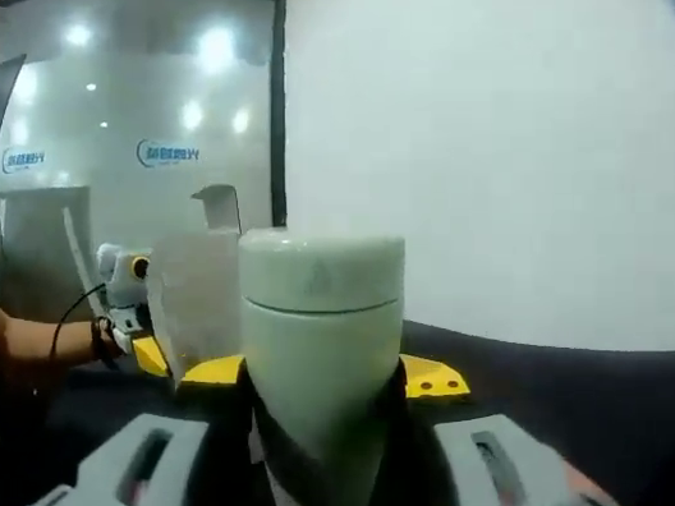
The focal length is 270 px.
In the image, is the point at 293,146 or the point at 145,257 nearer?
the point at 145,257

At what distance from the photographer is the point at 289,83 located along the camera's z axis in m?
0.984

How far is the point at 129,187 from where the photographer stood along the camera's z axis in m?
0.719

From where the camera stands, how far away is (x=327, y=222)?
83.5 cm

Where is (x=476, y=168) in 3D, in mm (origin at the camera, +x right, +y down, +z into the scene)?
(260, -153, 438)

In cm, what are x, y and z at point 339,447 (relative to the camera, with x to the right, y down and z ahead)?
(0.2, 7.5, 8.4)

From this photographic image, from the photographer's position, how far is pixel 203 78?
827mm

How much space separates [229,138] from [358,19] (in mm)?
655

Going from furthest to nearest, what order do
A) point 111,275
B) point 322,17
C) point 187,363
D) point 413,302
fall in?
point 322,17, point 413,302, point 111,275, point 187,363

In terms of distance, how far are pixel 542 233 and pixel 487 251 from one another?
113 mm

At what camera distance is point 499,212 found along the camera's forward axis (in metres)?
0.412

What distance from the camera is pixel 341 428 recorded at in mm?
82

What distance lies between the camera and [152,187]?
2.530 ft

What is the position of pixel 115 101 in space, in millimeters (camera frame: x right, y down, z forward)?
(-823, -546, 624)

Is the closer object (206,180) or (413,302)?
(413,302)

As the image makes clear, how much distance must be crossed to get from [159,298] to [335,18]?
1027 mm

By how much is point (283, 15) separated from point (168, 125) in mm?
866

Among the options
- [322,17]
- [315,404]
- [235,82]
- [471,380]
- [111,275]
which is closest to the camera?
[315,404]

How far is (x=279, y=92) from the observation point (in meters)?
1.013

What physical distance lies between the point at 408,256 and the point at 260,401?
1.780 feet

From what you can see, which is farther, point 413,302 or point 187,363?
point 413,302

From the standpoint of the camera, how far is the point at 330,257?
70mm
